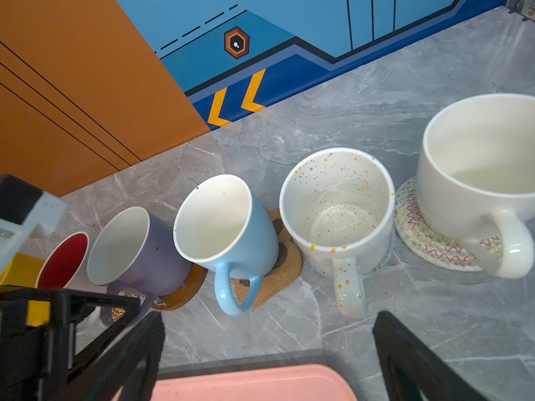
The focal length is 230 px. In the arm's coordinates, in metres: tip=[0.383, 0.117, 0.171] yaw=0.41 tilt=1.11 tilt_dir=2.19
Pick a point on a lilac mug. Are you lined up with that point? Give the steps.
Lilac mug: pixel (135, 262)
Where the gripper would land if lowered straight down: (332, 343)
Error right in the image: about -0.176 m
Error up in the image: about 0.067 m
Image right, in the arm's axes = (cos(yaw), sin(yaw)) = (cos(0.41), sin(0.41)) = (0.917, 0.399)
Image up, in the arm's axes = (-sin(yaw), cos(yaw)) = (-0.399, 0.917)
Move = error right * image right + error up * image up = -0.176 * (0.917, 0.399) + 0.067 * (-0.399, 0.917) = (-0.188, -0.009) m
Target = tip + move = (0.383, 0.117) + (-0.188, -0.009) = (0.195, 0.108) m
Distance to move = sqrt((-0.188)^2 + (-0.009)^2) = 0.188 m
Lined up (within 0.02 m)? 0.188 >= 0.02, so no
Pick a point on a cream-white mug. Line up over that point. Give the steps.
Cream-white mug: pixel (510, 149)
Where the gripper would land if lowered straight down: (332, 343)
Error right in the image: about 0.167 m
Error up in the image: about 0.114 m
Image right, in the arm's axes = (cos(yaw), sin(yaw)) = (cos(0.41), sin(0.41)) = (0.917, 0.399)
Image up, in the arm's axes = (-sin(yaw), cos(yaw)) = (-0.399, 0.917)
Move = error right * image right + error up * image up = 0.167 * (0.917, 0.399) + 0.114 * (-0.399, 0.917) = (0.108, 0.171) m
Target = tip + move = (0.383, 0.117) + (0.108, 0.171) = (0.491, 0.288) m
Distance to move = sqrt(0.108^2 + 0.171^2) = 0.202 m
Lined up before moving (within 0.02 m)? 0.202 >= 0.02, so no
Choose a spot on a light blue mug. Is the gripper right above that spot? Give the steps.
Light blue mug: pixel (242, 248)
Where the gripper would land if lowered straight down: (332, 343)
Error right in the image: about -0.050 m
Error up in the image: about 0.061 m
Image right, in the arm's axes = (cos(yaw), sin(yaw)) = (cos(0.41), sin(0.41)) = (0.917, 0.399)
Image up, in the arm's axes = (-sin(yaw), cos(yaw)) = (-0.399, 0.917)
Move = error right * image right + error up * image up = -0.050 * (0.917, 0.399) + 0.061 * (-0.399, 0.917) = (-0.070, 0.036) m
Target = tip + move = (0.383, 0.117) + (-0.070, 0.036) = (0.313, 0.153) m
Distance to move = sqrt((-0.070)^2 + 0.036^2) = 0.079 m
Lined up (within 0.02 m)? 0.079 >= 0.02, so no
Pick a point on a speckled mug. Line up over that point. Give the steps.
Speckled mug: pixel (338, 192)
Where the gripper would land if lowered straight down: (332, 343)
Error right in the image: about 0.033 m
Error up in the image: about 0.131 m
Image right, in the arm's axes = (cos(yaw), sin(yaw)) = (cos(0.41), sin(0.41)) = (0.917, 0.399)
Image up, in the arm's axes = (-sin(yaw), cos(yaw)) = (-0.399, 0.917)
Move = error right * image right + error up * image up = 0.033 * (0.917, 0.399) + 0.131 * (-0.399, 0.917) = (-0.022, 0.133) m
Target = tip + move = (0.383, 0.117) + (-0.022, 0.133) = (0.361, 0.250) m
Distance to move = sqrt((-0.022)^2 + 0.133^2) = 0.135 m
Lined up before moving (within 0.02 m)? 0.135 >= 0.02, so no
